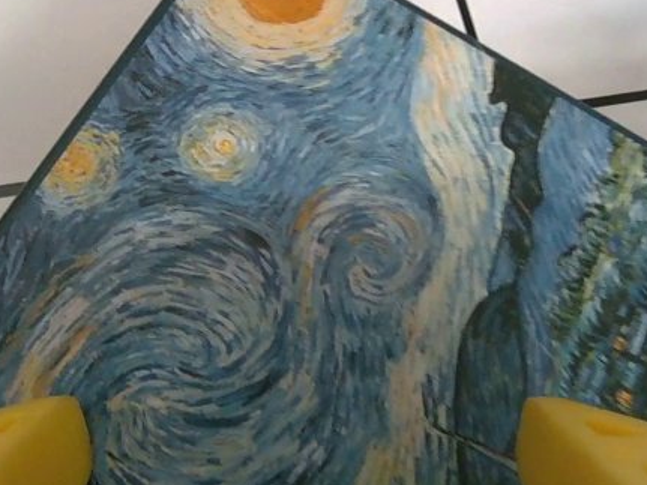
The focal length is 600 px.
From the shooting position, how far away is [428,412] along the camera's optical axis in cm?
10.7

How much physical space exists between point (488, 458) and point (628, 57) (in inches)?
7.12

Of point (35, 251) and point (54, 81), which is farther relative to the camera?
point (54, 81)

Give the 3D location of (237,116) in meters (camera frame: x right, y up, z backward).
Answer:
(-0.016, 0.024, -0.110)

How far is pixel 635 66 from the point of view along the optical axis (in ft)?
0.736

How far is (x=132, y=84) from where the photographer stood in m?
0.108

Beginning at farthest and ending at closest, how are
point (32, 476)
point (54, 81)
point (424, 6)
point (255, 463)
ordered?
point (424, 6) → point (54, 81) → point (255, 463) → point (32, 476)

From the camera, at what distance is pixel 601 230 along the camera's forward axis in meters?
0.120

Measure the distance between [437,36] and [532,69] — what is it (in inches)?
4.30

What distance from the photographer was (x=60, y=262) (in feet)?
0.327

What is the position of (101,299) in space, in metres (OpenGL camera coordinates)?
(-0.038, -0.010, -0.099)

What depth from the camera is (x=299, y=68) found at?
0.375 feet

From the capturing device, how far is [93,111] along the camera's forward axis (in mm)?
107

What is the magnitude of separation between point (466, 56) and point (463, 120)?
0.047ft

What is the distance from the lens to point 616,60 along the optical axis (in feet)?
0.733

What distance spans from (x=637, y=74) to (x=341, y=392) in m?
0.188

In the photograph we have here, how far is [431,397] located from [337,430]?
0.018m

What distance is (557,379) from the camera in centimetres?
11.2

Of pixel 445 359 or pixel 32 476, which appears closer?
pixel 32 476

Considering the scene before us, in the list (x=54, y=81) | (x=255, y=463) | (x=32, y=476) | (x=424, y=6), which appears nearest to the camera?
(x=32, y=476)

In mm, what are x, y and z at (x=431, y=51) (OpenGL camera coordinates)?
(22, 39, -120)

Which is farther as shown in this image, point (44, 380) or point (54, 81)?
point (54, 81)

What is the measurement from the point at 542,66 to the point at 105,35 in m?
0.154
